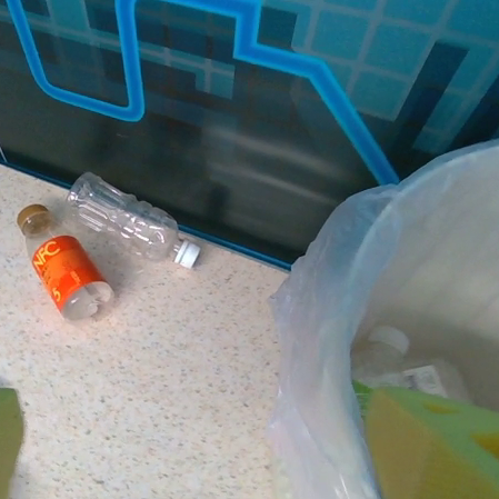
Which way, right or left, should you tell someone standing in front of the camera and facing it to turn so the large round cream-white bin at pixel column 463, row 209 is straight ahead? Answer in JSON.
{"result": "left"}

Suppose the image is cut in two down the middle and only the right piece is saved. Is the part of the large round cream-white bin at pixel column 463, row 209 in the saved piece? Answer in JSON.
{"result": "yes"}

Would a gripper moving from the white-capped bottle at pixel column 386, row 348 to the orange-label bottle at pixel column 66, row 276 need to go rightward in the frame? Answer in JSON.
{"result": "no"}

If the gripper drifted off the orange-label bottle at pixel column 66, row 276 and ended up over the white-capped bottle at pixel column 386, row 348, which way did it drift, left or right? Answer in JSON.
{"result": "right"}

